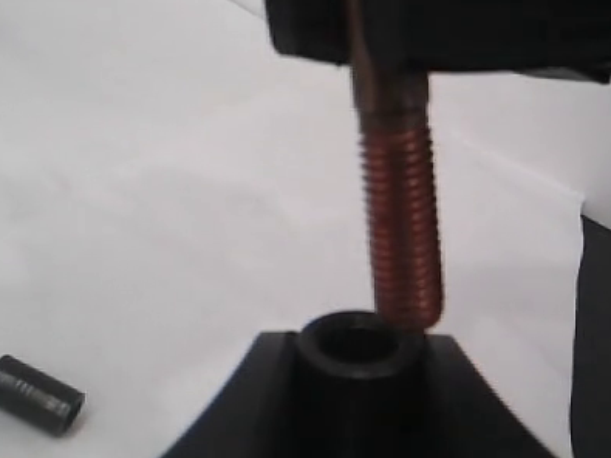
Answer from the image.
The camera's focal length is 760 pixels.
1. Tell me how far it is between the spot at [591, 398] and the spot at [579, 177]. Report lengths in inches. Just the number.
10.1
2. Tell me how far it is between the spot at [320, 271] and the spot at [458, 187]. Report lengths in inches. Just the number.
7.6
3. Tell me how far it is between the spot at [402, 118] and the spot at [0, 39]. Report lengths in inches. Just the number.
18.1
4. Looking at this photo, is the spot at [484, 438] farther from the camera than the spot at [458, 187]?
nope
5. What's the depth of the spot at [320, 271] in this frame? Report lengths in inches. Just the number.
16.8
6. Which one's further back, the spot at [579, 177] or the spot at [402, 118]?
spot at [579, 177]
